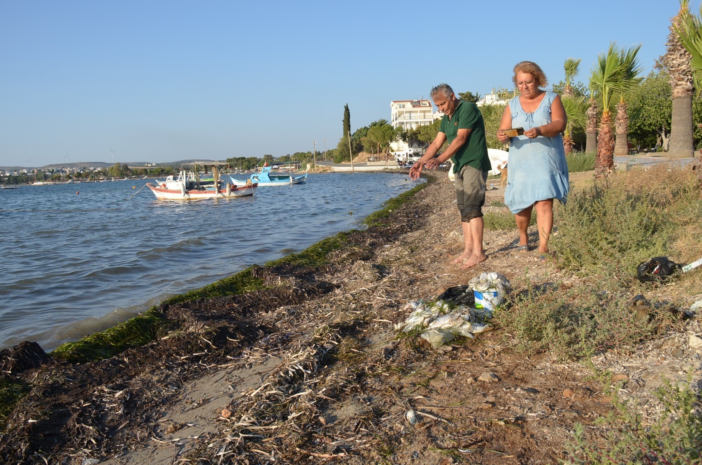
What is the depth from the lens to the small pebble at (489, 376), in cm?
290.8
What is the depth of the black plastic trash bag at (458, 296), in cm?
418.8
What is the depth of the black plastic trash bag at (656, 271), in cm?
372.1
